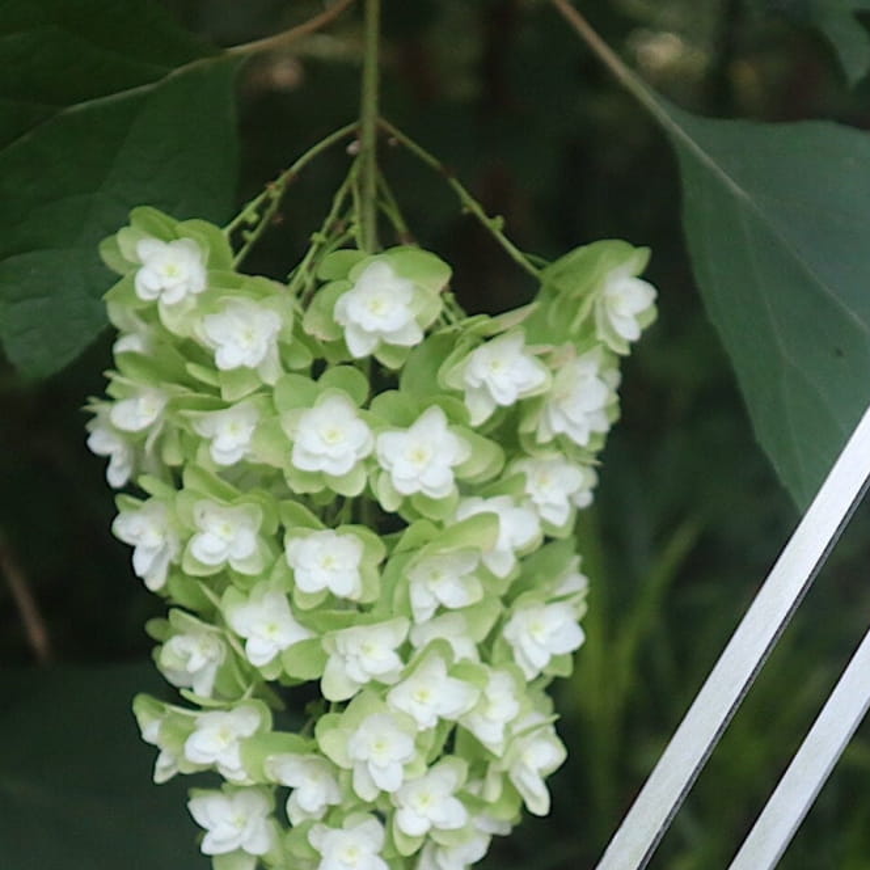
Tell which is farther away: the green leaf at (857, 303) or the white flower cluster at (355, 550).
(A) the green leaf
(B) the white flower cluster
A
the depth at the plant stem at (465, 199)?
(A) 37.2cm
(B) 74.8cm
A
